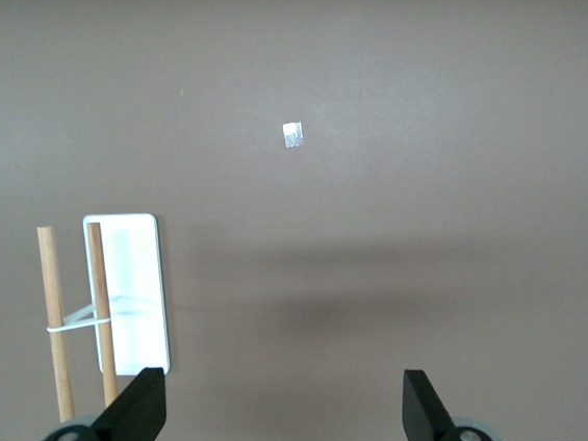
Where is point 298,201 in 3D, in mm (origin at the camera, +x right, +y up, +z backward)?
(6, 26, -556)

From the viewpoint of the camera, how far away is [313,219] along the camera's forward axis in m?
0.557

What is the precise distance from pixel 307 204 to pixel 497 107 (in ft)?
0.913

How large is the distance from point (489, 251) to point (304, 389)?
329 millimetres

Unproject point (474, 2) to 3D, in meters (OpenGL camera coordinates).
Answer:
(0.227, 0.275, -0.498)

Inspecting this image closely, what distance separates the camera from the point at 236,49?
54.1cm

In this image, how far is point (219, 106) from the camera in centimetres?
55.4

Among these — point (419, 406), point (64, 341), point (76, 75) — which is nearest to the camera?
point (419, 406)

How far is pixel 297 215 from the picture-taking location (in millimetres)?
559

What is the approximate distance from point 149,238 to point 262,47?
308mm

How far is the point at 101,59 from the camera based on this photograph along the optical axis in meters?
0.566

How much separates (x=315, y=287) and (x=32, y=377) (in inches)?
18.56

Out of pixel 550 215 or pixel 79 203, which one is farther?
pixel 79 203

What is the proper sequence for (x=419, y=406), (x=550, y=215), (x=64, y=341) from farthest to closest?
(x=550, y=215), (x=64, y=341), (x=419, y=406)

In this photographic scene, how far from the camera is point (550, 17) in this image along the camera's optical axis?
0.489m

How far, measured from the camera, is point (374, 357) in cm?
57.0

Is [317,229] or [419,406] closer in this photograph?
[419,406]

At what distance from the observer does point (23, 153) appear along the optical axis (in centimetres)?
59.8

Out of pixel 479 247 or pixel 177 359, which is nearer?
pixel 479 247

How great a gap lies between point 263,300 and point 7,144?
435mm

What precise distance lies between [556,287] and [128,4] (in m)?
0.694

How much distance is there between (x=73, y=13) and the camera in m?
0.563

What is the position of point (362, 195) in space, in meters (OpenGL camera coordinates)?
(0.093, 0.034, -0.544)
